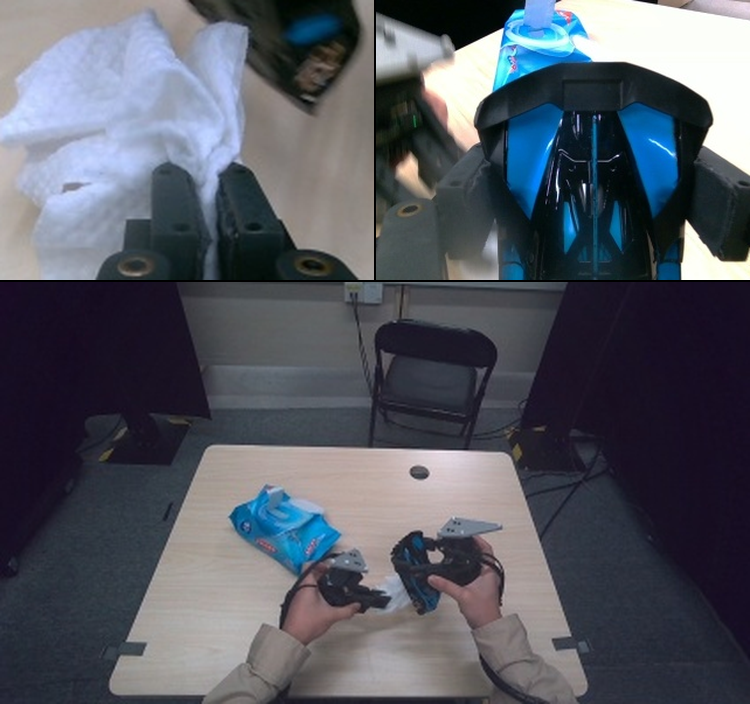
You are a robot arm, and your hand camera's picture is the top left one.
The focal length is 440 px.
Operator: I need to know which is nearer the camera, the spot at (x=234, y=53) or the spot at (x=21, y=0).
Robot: spot at (x=234, y=53)
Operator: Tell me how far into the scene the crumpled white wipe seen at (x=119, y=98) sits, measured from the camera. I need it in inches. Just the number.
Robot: 4.4
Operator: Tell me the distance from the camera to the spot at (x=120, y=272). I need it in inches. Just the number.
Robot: 2.6
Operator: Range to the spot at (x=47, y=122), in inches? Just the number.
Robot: 4.5
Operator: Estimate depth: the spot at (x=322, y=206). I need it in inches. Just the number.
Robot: 7.5
